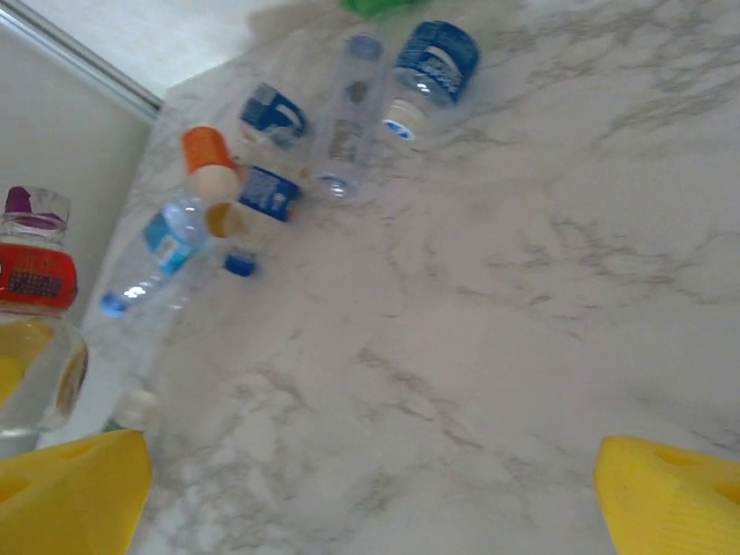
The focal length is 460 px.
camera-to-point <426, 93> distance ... 15 inches
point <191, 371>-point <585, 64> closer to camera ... Point <585, 64>
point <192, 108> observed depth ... 29 inches
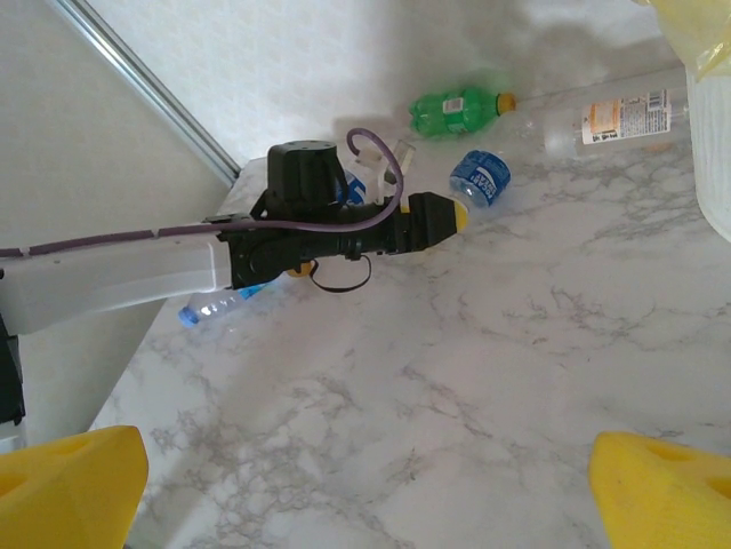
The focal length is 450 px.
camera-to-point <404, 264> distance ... 23 inches
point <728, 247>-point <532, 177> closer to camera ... Point <728, 247>
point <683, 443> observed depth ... 14 inches
